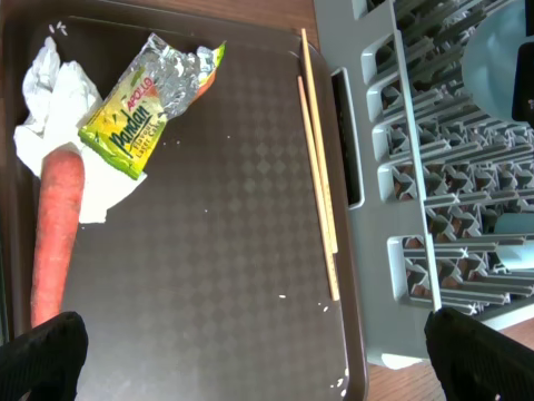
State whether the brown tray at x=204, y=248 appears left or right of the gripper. Left
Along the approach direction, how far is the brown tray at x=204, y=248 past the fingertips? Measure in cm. 19.7 cm
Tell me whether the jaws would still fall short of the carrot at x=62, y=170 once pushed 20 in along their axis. No
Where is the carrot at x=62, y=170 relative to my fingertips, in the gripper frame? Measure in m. 0.136 m to the left, 0.020 m down, 0.165 m forward
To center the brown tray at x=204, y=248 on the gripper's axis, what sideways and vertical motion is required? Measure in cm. 4.7 cm to the left, 10.6 cm down
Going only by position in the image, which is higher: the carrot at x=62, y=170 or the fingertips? The carrot at x=62, y=170
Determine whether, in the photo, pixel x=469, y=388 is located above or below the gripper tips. Below
